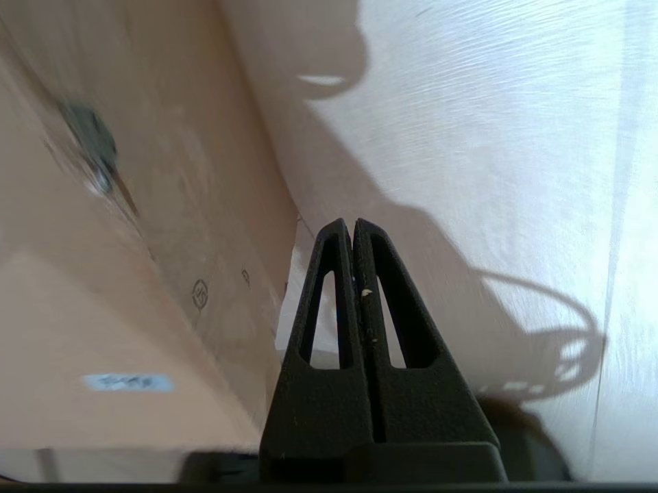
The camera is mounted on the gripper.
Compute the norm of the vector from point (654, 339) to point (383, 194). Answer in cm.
Around 30.0 centimetres, point to point.

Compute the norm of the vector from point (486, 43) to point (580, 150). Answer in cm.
Around 9.4 centimetres, point to point.

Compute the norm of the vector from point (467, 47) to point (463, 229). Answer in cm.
Around 13.3 centimetres, point to point.

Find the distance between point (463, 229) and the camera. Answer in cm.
It's about 32.4 centimetres away.

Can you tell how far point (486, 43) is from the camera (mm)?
I'd say 227 millimetres.

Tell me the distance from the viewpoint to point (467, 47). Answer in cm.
Roughly 22.9 centimetres from the viewpoint.

